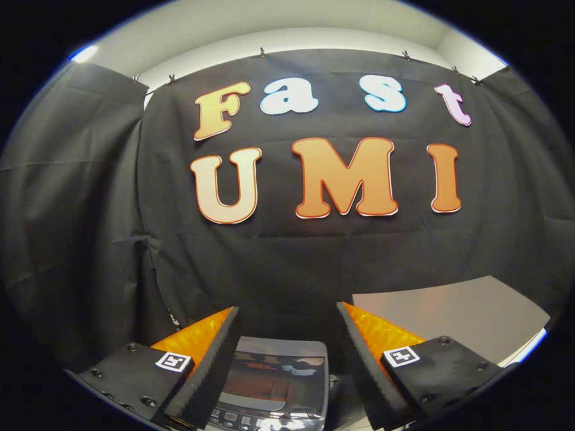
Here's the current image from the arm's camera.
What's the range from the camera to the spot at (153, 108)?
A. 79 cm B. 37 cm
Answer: A. 79 cm
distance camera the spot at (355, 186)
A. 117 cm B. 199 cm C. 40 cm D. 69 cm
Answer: D. 69 cm
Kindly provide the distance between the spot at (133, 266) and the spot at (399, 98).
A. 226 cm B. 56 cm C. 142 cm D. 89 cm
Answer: C. 142 cm
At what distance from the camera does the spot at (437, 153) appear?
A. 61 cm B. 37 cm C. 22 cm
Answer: A. 61 cm
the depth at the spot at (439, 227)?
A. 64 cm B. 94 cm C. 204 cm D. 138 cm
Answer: A. 64 cm
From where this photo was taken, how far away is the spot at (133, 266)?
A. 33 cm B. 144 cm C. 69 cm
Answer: C. 69 cm
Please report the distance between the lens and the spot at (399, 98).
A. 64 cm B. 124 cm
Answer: A. 64 cm
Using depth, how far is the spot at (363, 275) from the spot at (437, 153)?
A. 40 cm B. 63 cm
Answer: B. 63 cm
